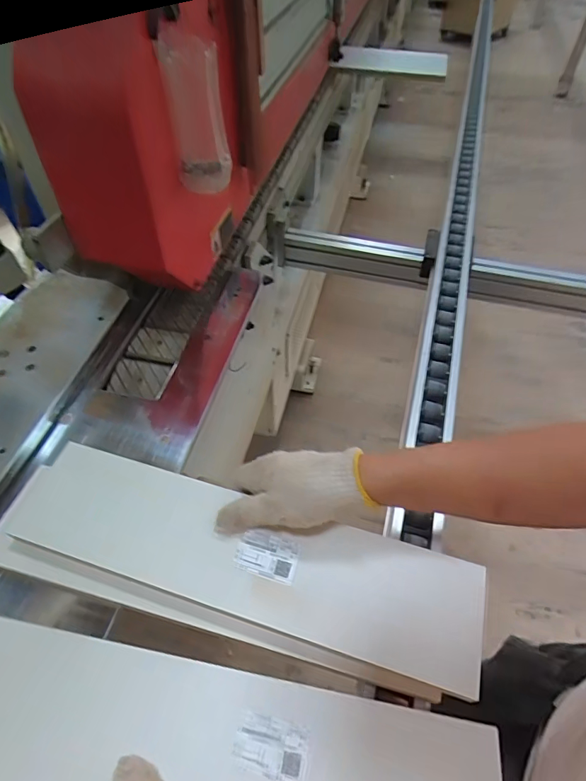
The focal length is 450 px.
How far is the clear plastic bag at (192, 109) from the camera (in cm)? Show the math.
Endpoints: (177, 24), (212, 194)
Physical span ≈ 19.8 cm
Span in the image = √((212 - 177)² + (194 - 24)²) = 174 px
Distance = focal length · physical span / span in the image = 450 · 19.8 / 174 = 51.2 cm
